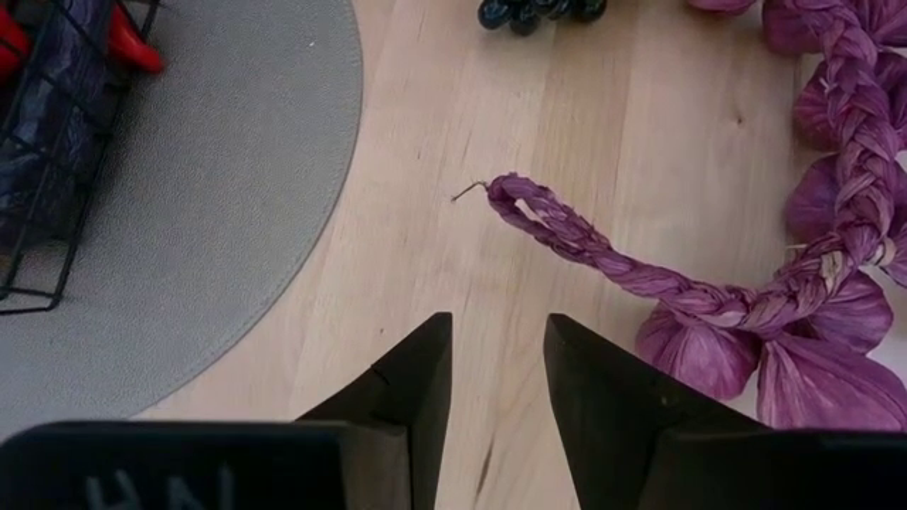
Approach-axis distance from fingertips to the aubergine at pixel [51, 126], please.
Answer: about 116 mm
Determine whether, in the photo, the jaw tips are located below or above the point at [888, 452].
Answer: above
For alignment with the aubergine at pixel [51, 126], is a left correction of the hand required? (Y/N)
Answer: Y
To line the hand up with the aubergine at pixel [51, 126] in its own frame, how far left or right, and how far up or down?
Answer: left: 194 mm / up: 42 mm
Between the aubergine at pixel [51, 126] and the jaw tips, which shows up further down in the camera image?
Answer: the jaw tips
